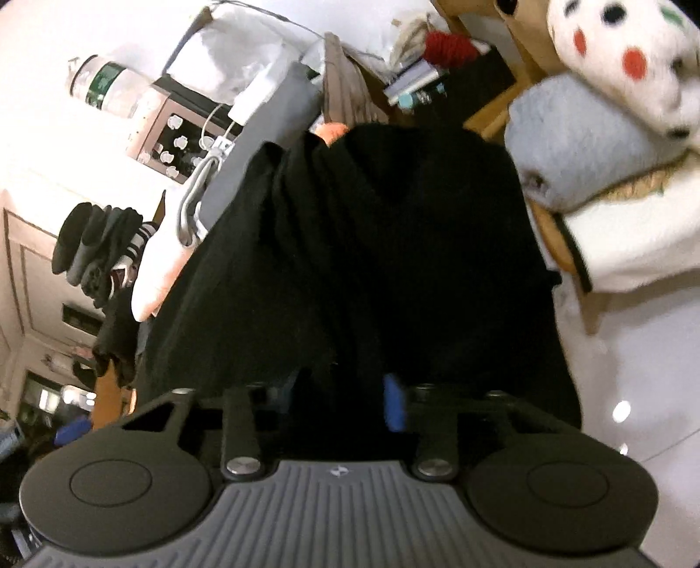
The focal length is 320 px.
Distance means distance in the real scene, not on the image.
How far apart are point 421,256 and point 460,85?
64.4 cm

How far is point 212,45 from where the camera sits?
53.6 cm

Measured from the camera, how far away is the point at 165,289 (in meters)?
0.55

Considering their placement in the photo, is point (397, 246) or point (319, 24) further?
point (319, 24)

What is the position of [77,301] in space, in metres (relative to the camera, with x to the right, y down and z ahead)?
(-3.250, 0.117, 3.081)

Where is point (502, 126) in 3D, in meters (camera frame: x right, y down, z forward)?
(0.368, -0.374, 0.599)

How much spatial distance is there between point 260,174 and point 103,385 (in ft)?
3.15

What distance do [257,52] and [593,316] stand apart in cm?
109.9

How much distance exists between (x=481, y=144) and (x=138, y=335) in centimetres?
73.5

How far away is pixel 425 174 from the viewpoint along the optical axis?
20.2cm

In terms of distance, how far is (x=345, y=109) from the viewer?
1.336ft

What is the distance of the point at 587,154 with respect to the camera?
32.6 centimetres

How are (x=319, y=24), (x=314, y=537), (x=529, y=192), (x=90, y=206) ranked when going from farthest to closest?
(x=319, y=24) > (x=90, y=206) > (x=529, y=192) > (x=314, y=537)

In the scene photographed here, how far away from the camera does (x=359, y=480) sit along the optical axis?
0.05m

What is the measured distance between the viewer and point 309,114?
373mm

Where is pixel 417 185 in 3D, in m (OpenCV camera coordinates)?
(0.051, -0.070, 0.200)

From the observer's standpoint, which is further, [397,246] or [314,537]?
[397,246]

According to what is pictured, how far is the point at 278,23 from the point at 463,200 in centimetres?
96.2

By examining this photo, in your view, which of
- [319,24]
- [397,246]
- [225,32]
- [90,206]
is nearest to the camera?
[397,246]

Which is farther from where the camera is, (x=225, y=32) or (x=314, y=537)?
(x=225, y=32)

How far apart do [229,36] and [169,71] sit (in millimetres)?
168

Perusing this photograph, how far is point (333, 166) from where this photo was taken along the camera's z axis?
0.682 ft

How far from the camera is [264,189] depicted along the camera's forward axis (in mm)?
217
